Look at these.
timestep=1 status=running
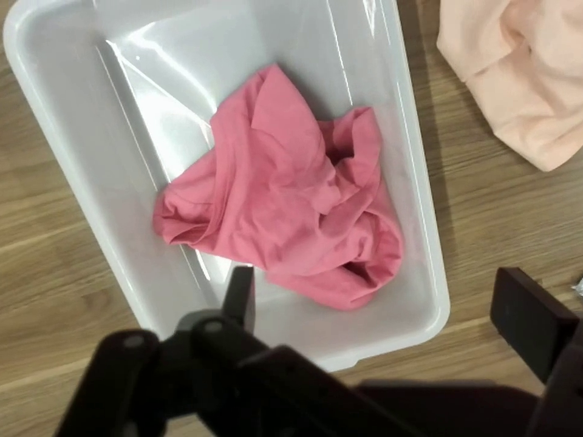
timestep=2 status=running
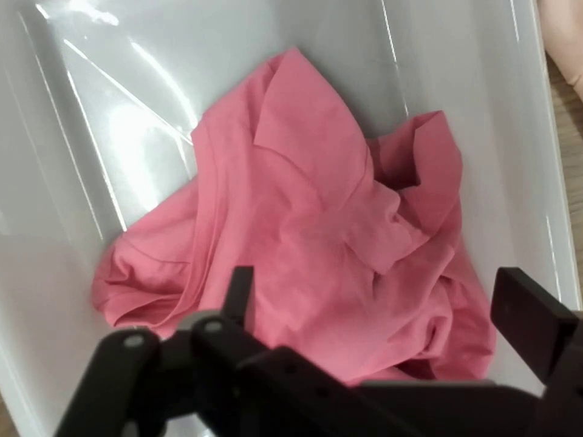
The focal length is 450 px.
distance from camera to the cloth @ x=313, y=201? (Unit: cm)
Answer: 25.7 cm
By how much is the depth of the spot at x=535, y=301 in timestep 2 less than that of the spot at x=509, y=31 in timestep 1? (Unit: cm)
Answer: 26.2 cm
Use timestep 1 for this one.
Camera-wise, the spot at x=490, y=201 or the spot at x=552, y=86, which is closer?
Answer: the spot at x=552, y=86
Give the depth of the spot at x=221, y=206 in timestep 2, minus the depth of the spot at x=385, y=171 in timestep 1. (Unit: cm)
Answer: -13.6 cm
